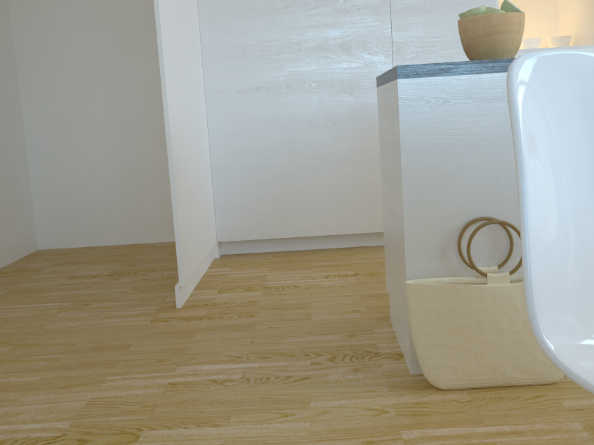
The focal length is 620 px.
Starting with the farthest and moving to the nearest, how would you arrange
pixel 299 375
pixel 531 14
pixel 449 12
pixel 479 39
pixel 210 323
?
pixel 531 14 > pixel 449 12 > pixel 210 323 > pixel 299 375 > pixel 479 39

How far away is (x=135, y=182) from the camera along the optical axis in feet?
14.1

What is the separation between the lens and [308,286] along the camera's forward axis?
3.03m

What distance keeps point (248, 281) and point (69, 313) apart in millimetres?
857

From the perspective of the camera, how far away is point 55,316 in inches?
111

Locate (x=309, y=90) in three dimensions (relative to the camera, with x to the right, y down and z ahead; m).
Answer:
(0.07, -0.77, 3.57)

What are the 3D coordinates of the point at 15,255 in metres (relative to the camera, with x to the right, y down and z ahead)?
(-1.82, 0.21, 4.08)

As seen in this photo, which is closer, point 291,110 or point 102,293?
point 102,293

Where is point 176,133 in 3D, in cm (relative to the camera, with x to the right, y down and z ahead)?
(-54, -40, 280)

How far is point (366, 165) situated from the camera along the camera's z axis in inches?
143

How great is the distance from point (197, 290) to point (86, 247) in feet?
5.34

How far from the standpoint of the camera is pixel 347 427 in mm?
1663

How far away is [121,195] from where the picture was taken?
14.2ft

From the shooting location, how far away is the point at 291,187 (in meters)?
3.68

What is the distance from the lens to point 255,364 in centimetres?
212

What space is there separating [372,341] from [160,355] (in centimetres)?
76

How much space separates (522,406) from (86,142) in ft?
11.3

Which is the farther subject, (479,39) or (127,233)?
(127,233)

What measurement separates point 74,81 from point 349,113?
1939mm

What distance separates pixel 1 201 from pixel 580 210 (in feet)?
12.3

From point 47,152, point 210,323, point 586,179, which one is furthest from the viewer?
point 47,152

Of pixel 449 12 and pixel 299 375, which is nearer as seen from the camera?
pixel 299 375

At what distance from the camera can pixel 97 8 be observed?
4.11 metres
